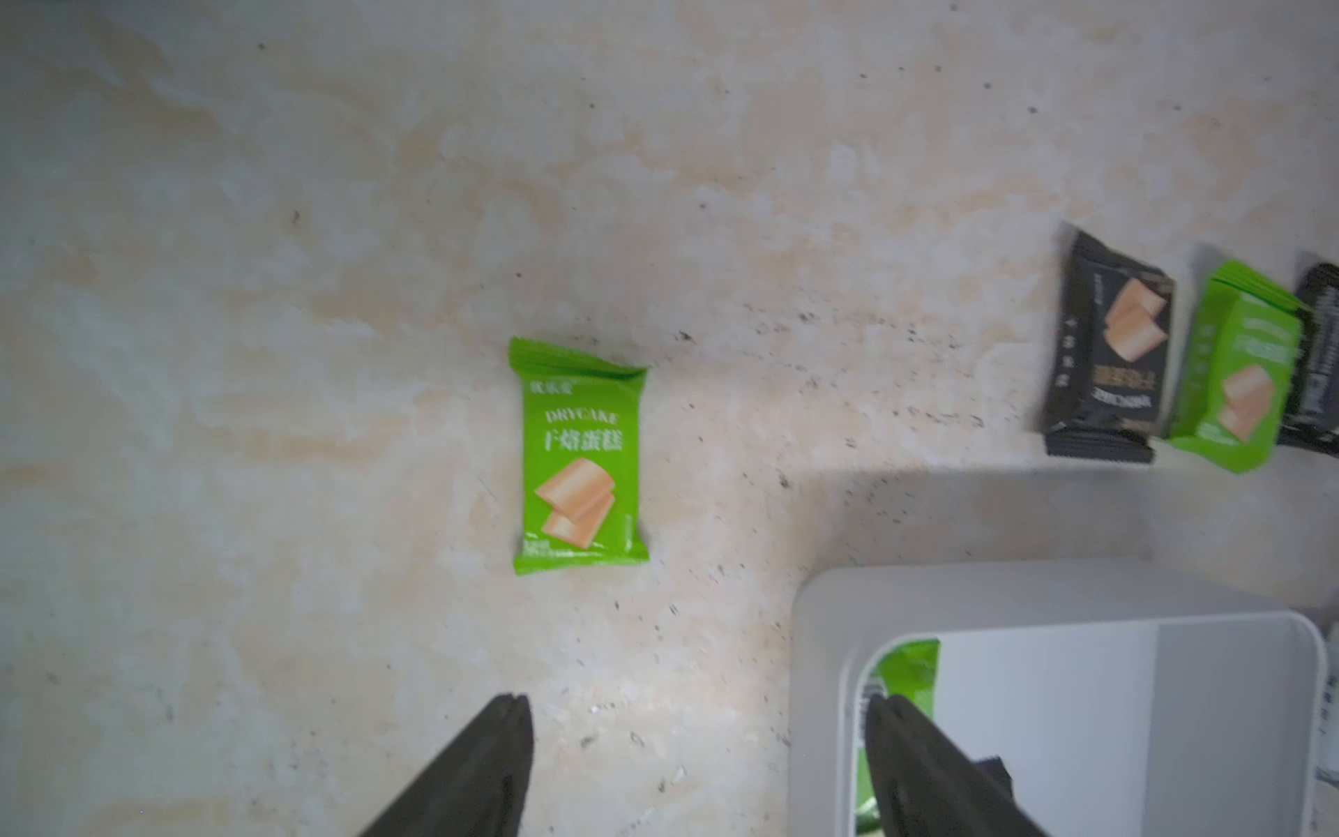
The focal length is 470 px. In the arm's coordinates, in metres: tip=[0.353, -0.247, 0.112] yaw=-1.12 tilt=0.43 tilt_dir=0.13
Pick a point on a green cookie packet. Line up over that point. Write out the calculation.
Green cookie packet: pixel (583, 393)
Spot straight below the gripper: (644, 548)
Offset right in the picture ≈ -0.023 m
Offset up in the picture ≈ 0.058 m
Picture right, in the arm's axes = (cos(yaw), sin(yaw)) = (cos(-1.12), sin(-1.12)) = (0.436, -0.900)
Picture up, in the arm's axes = (-sin(yaw), cos(yaw)) = (0.900, 0.436)
Move = offset right × picture right + offset up × picture up = -0.023 × (0.436, -0.900) + 0.058 × (0.900, 0.436) = (0.042, 0.046) m
Target = tip + move = (0.353, -0.247) + (0.042, 0.046) = (0.395, -0.201) m
Distance to move = √(0.042² + 0.046²) = 0.062 m
Already lined up (within 0.02 m)? 0.062 ≥ 0.02, so no
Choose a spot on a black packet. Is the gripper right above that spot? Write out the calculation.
Black packet: pixel (1104, 396)
Spot straight below the gripper: (644, 548)
Offset right in the picture ≈ 0.195 m
Offset up in the picture ≈ 0.056 m
Picture right, in the arm's axes = (cos(yaw), sin(yaw)) = (cos(-1.12), sin(-1.12)) = (0.436, -0.900)
Picture up, in the arm's axes = (-sin(yaw), cos(yaw)) = (0.900, 0.436)
Move = offset right × picture right + offset up × picture up = 0.195 × (0.436, -0.900) + 0.056 × (0.900, 0.436) = (0.135, -0.151) m
Target = tip + move = (0.353, -0.247) + (0.135, -0.151) = (0.488, -0.398) m
Distance to move = √(0.135² + (-0.151)²) = 0.203 m
Lined up (within 0.02 m)? 0.203 ≥ 0.02, so no
